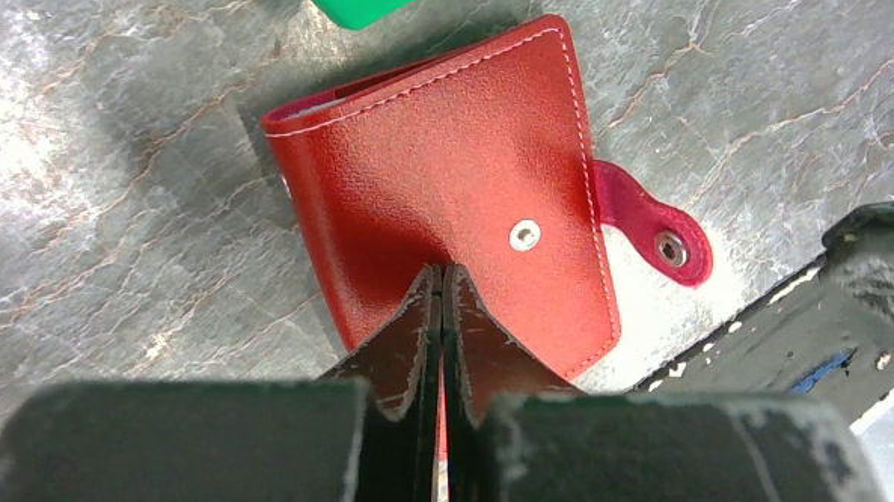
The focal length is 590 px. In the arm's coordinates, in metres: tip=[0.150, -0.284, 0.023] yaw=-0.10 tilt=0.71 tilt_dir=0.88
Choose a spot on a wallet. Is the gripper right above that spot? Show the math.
Wallet: at (453, 157)
Going straight down, the gripper lands at: (417, 261)
Gap right in the picture ≈ 0.003 m
Gap up in the picture ≈ 0.032 m
Picture right, in the arm's axes = (cos(yaw), sin(yaw)) = (cos(-0.10), sin(-0.10)) = (0.995, -0.100)
Picture up, in the arm's axes = (-sin(yaw), cos(yaw)) = (0.100, 0.995)
Move = gap right · picture right + gap up · picture up = 0.003 · (0.995, -0.100) + 0.032 · (0.100, 0.995) = (0.006, 0.032) m
New position = tip + move = (0.150, -0.284) + (0.006, 0.032) = (0.156, -0.252) m
Distance to move = √(0.006² + 0.032²) = 0.033 m
Lined up (within 0.02 m)? 0.033 ≥ 0.02, so no
